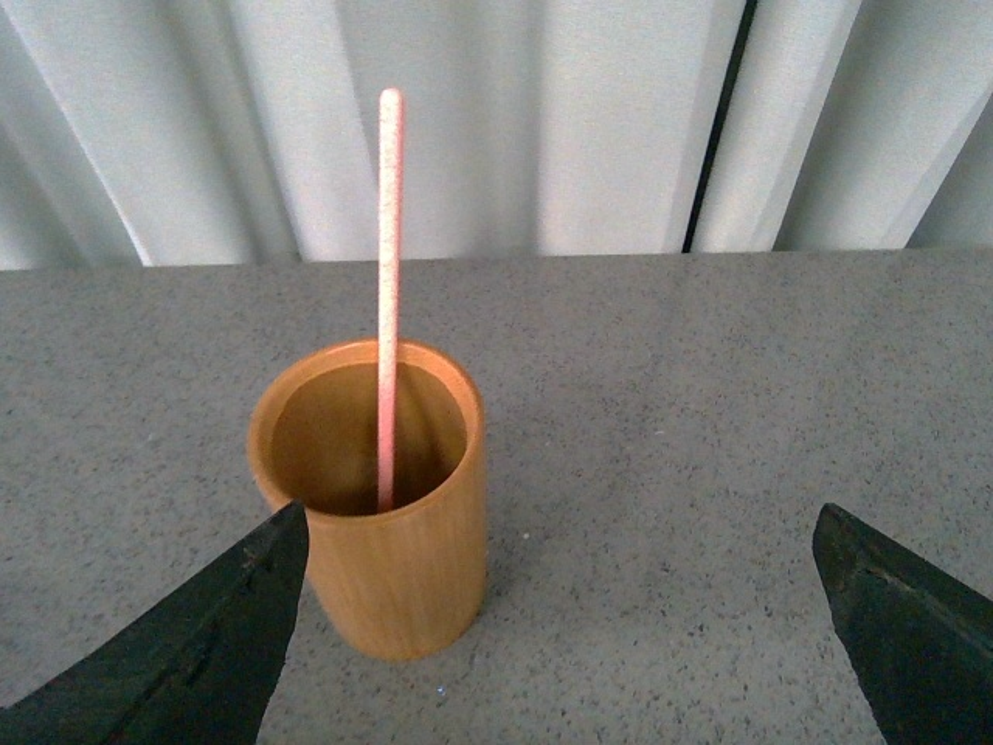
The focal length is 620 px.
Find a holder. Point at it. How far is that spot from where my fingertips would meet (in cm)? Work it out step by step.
Where the fingertips would meet: at (546, 519), depth ≈ 10.0 cm
Holder: at (388, 520), depth ≈ 18.5 cm
Forward = object depth - fingertip depth = 18.5 - 10.0 = 8.5 cm
Right of the fingertips ≈ -4.1 cm
Down from the fingertips ≈ 2.0 cm
Distance = sqrt(forward^2 + right^2 + down^2) = sqrt(8.5^2 + (-4.1)^2 + 2.0^2) = 9.6 cm
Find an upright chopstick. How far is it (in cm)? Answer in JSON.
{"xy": [388, 280], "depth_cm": 22.3}
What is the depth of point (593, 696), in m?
0.27
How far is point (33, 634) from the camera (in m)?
0.29
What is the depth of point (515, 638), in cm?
29.0
